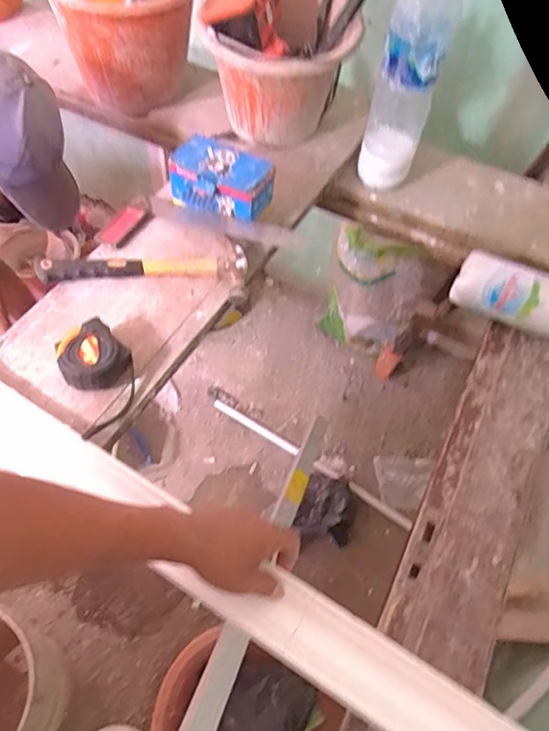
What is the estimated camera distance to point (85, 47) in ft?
2.83

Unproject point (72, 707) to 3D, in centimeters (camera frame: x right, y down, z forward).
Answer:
(-45.4, 76.9, 103.3)

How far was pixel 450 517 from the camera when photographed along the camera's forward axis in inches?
26.27

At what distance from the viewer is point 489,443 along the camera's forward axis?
0.73 meters

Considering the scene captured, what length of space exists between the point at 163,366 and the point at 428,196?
56.6 centimetres

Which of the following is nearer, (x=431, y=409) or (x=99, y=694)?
(x=99, y=694)

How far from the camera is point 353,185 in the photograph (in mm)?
907

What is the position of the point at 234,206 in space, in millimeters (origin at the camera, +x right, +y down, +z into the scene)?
(-60, -227, 758)

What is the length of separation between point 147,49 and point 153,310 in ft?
1.58

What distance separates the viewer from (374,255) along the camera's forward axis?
151.6 centimetres

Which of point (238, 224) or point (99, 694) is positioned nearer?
point (238, 224)

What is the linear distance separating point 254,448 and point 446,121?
0.94m

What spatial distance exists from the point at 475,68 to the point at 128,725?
1594 mm

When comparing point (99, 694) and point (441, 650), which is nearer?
point (441, 650)

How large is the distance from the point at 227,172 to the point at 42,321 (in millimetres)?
332

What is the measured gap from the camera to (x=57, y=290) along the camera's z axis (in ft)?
2.30

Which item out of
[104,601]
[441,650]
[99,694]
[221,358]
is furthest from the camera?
[221,358]

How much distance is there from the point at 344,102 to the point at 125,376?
682 millimetres

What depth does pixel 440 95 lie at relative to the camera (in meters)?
1.18

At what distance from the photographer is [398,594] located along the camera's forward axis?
1.995 feet

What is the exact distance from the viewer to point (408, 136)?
837mm

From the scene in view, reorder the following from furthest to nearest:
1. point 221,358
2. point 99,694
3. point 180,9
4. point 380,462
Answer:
point 221,358, point 380,462, point 99,694, point 180,9

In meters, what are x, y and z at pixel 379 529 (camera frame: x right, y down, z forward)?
(0.291, 0.460, 1.369)
